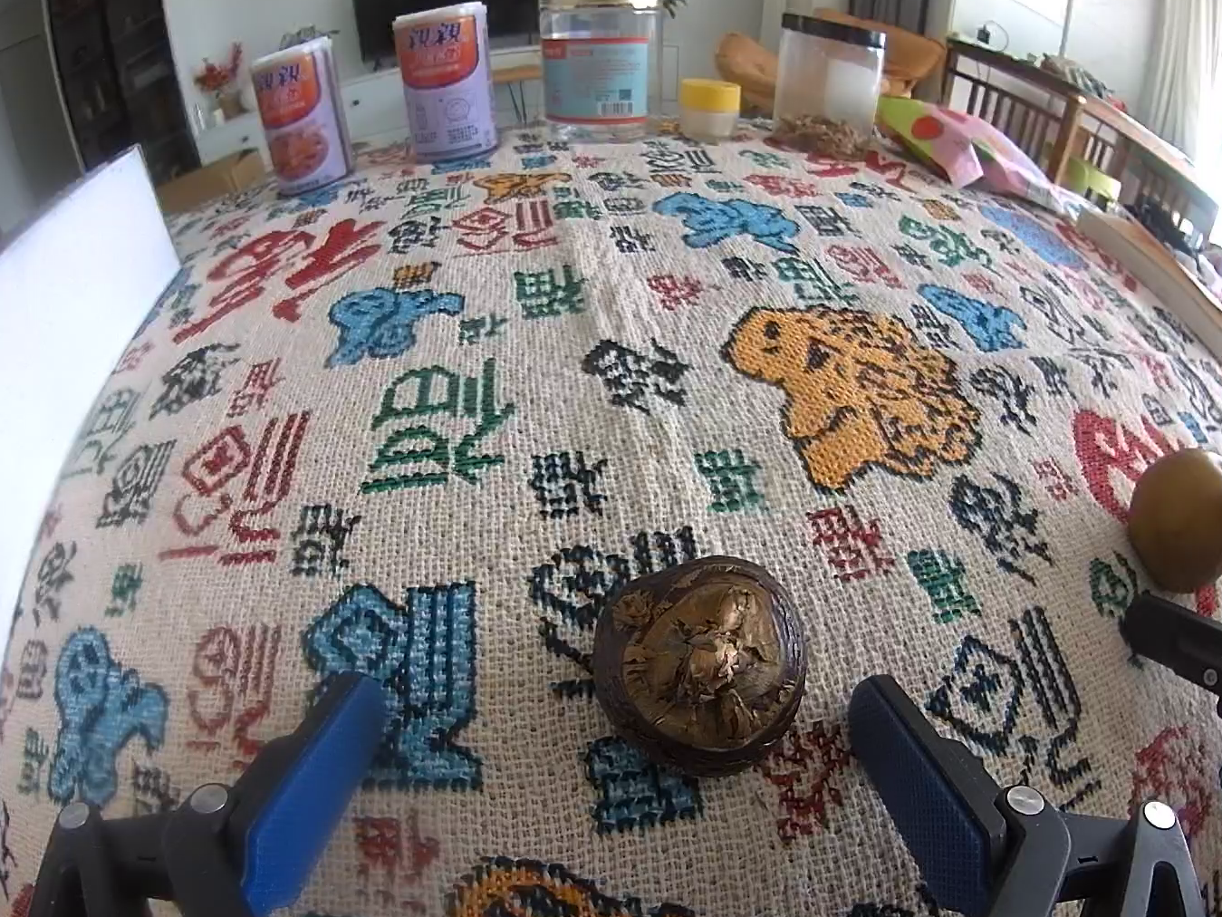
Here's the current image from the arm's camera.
Answer up or down. In the frame, which way is the dark brown wrinkled fruit at (699, 667) from the small yellow-lidded jar at (708, 110)?

down

For the small yellow-lidded jar at (708, 110) to reach the dark brown wrinkled fruit at (699, 667), which depth direction relative to the camera is needed: farther or closer?

closer

Does the dark brown wrinkled fruit at (699, 667) measure more than 0.72 in in width? (yes/no)

yes

Picture the camera frozen in place: which way must the black-lidded jar at (831, 76) move to reach the horizontal centre of the image?

left

When the black-lidded jar at (831, 76) is moved over to the dark brown wrinkled fruit at (699, 667), does it end up farther from the camera or closer to it?

closer

